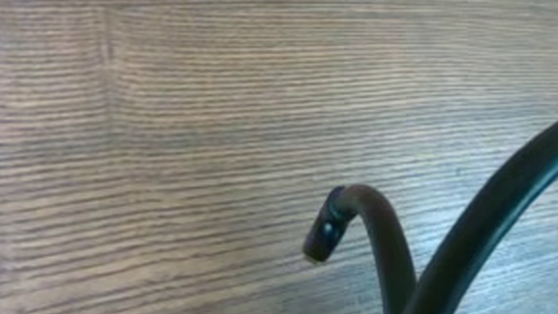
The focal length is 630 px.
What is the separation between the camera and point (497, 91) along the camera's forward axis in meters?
0.284

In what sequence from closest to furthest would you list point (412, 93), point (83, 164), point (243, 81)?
point (83, 164), point (243, 81), point (412, 93)

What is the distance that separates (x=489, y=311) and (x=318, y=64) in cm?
12.9

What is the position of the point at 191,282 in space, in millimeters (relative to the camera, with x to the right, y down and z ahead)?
(-27, 41, 215)

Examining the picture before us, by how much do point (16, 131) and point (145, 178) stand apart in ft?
0.127

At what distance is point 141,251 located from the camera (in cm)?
21.2

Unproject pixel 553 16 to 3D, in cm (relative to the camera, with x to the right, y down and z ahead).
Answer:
(14.4, -7.5, 30.8)

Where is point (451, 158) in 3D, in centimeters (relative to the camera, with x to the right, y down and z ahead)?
(7.6, 0.1, 26.6)

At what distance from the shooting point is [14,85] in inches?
8.13

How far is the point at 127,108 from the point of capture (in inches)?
8.58

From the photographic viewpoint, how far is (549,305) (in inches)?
10.81

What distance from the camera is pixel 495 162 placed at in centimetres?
27.6

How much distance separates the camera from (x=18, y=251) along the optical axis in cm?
19.9

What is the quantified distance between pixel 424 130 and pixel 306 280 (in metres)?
0.083

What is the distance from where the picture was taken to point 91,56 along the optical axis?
21.6 cm

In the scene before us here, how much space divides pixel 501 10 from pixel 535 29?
0.024 meters

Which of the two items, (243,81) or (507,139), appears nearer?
(243,81)

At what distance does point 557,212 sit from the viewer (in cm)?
28.6

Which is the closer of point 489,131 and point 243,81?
point 243,81

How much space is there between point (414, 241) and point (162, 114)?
110 millimetres

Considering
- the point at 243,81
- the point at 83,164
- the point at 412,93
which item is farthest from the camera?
the point at 412,93

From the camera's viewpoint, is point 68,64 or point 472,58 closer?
point 68,64
